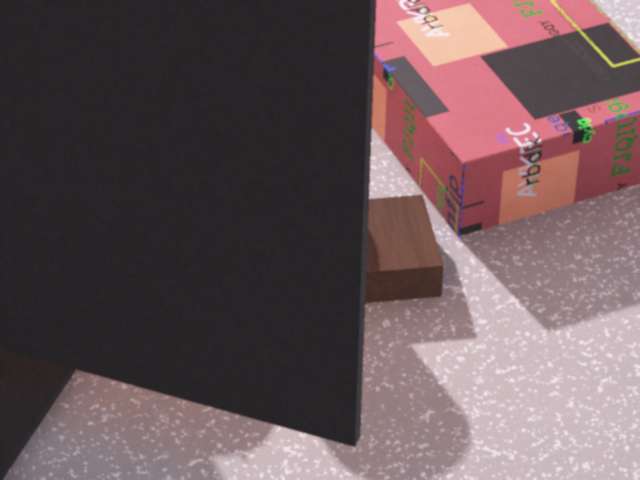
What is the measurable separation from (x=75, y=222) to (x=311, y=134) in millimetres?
154

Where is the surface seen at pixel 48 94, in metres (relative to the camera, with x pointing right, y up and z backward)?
(-0.130, 0.070, -1.132)

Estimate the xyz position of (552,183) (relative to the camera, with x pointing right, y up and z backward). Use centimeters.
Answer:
(14.3, 3.5, -145.3)

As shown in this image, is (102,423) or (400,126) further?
(400,126)

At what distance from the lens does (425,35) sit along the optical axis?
4.952ft

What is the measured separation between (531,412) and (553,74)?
0.824 feet

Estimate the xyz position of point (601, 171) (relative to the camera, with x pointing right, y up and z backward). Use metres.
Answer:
(0.174, 0.042, -1.466)

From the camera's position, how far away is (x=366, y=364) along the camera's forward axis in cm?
135.9

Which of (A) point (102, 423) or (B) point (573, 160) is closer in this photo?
(A) point (102, 423)

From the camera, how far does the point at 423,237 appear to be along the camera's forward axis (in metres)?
1.408

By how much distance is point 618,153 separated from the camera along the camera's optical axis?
1.463 m

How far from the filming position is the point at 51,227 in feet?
3.894

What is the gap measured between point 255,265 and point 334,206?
6.3 centimetres

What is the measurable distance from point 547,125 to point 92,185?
0.378 meters

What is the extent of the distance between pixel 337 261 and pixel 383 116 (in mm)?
388

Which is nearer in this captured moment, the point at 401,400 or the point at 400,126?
the point at 401,400

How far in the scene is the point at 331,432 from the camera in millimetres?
1205

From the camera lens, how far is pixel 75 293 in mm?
1210

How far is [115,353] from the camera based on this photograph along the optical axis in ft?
4.026

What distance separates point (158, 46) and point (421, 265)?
13.57 inches

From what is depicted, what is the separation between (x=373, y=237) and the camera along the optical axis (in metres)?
1.408
